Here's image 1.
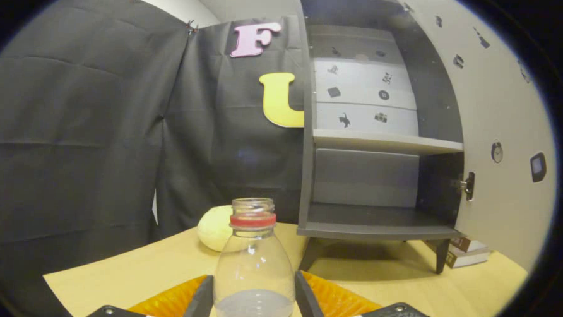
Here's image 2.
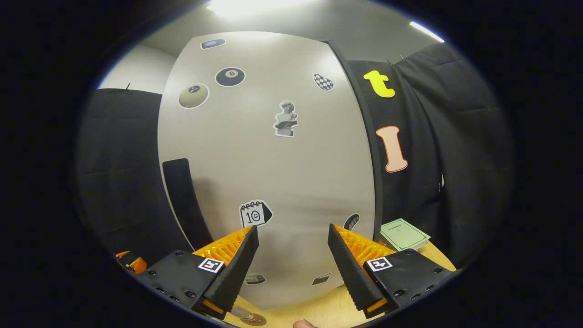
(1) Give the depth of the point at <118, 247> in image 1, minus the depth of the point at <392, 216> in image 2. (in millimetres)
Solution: -135 mm
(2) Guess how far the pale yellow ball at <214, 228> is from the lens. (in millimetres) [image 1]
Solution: 487 mm
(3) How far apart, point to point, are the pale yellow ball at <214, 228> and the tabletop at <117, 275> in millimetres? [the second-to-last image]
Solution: 300 mm
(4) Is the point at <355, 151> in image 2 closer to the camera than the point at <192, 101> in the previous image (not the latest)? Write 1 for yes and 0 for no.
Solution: 1
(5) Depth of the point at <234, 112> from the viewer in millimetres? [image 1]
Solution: 932 mm
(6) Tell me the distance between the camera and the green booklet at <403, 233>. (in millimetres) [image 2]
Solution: 442 mm
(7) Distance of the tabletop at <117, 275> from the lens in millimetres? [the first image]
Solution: 261 mm
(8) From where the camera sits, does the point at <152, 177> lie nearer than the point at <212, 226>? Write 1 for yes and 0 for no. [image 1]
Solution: 0
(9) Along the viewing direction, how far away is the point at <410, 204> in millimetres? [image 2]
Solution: 710 mm
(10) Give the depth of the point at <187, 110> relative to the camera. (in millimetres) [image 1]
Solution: 956 mm
